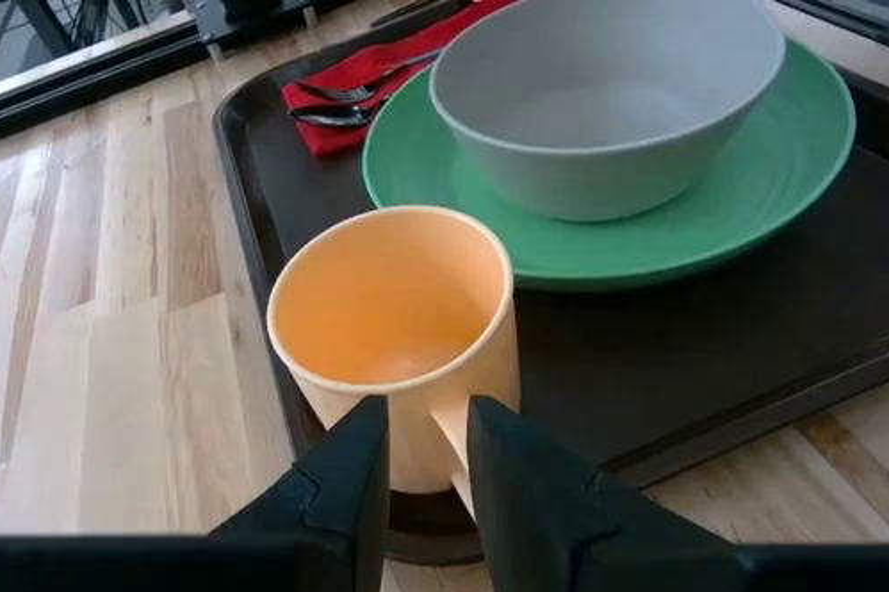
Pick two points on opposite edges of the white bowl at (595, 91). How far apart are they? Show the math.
Physical span ≈ 15.4 cm
Opposite edges: (439, 110), (747, 110)
Span in pixels = 747 - 439 = 308 px
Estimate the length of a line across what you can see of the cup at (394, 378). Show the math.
Physical span ≈ 11.0 cm
Opposite edges: (384, 209), (401, 490)
Span in pixels = √((401 - 384)² + (490 - 209)²) = 282 px
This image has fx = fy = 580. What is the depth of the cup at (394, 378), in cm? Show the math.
Distance from the camera = focal length · physical span / span in pixels = 580 · 11.0 / 282 = 22.6 cm
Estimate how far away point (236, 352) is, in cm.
33.1
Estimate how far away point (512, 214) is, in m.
0.34
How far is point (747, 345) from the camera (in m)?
0.26
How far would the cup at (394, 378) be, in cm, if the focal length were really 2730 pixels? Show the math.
Distance from the camera = focal length · physical span / span in pixels = 2730 · 11.0 / 282 = 106.5 cm
